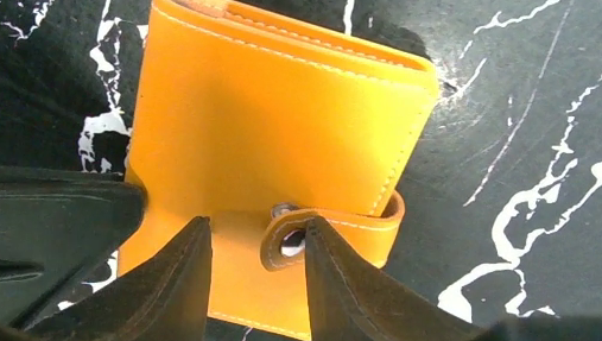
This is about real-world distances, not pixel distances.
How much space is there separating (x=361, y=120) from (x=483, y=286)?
87 millimetres

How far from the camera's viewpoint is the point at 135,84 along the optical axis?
14.9 cm

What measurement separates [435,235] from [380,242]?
1.12 inches

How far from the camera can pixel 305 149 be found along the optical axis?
13.9 cm

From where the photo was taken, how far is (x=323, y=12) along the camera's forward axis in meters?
0.134

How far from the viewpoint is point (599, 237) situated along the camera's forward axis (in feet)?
0.551

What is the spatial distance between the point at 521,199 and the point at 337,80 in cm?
7.4

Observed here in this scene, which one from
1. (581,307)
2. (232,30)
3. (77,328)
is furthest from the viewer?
(581,307)

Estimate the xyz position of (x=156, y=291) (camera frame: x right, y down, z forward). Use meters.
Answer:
(-0.025, 0.021, 0.088)

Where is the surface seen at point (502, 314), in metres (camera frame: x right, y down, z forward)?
(0.072, 0.051, 0.190)

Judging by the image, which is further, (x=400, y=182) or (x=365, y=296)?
(x=400, y=182)

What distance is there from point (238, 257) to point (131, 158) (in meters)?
0.044

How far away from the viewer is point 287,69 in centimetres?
12.7

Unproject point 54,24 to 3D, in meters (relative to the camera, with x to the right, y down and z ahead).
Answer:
(-0.070, -0.041, 0.140)

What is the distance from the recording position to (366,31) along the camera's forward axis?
136 millimetres

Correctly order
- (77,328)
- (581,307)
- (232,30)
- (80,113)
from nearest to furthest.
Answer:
1. (77,328)
2. (232,30)
3. (80,113)
4. (581,307)

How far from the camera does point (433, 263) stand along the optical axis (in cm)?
17.9

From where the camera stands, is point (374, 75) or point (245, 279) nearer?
point (374, 75)

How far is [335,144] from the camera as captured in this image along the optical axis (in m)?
0.138

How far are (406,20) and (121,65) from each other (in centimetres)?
8.1

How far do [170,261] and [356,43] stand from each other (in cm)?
7.2

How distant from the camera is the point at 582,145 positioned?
0.495 ft

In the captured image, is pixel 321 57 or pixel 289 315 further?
pixel 289 315
